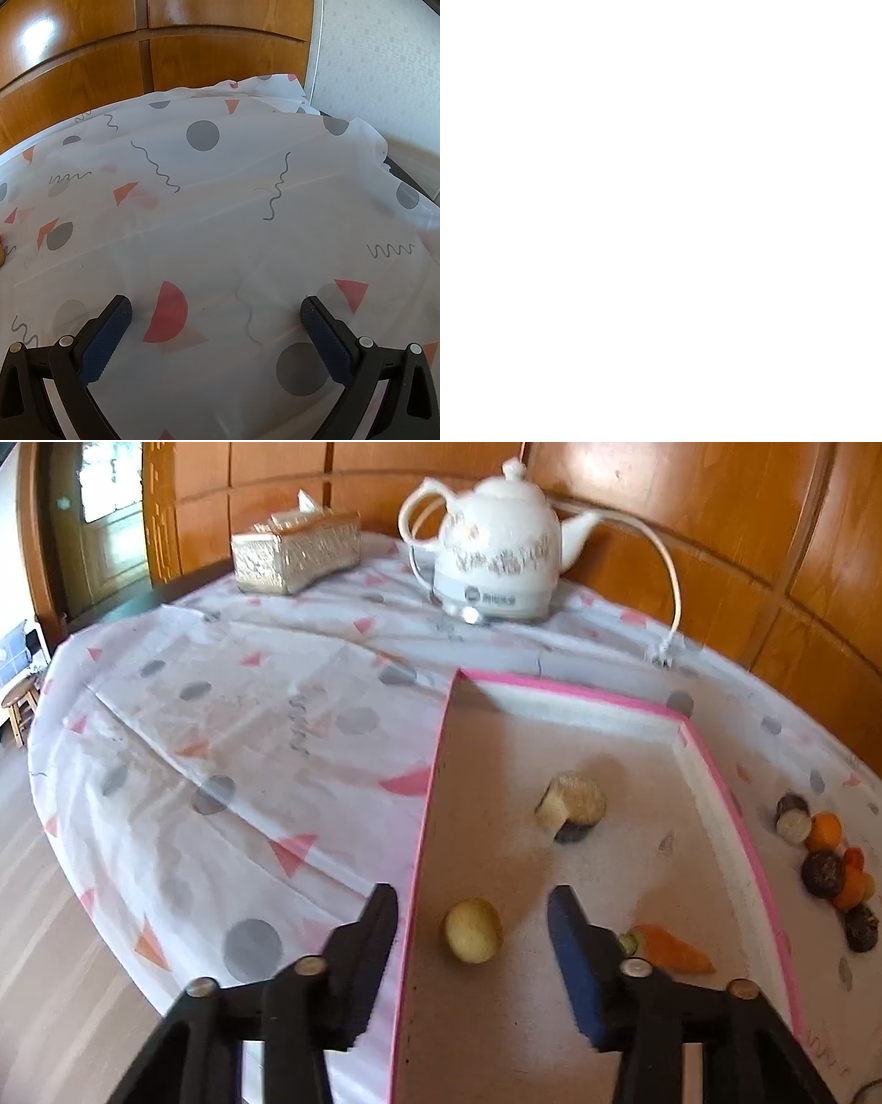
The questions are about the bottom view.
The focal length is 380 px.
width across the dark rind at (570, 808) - 3.2 cm
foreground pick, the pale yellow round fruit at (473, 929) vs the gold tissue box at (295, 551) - the pale yellow round fruit
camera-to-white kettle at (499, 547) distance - 33.4 cm
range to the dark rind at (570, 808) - 18.8 cm
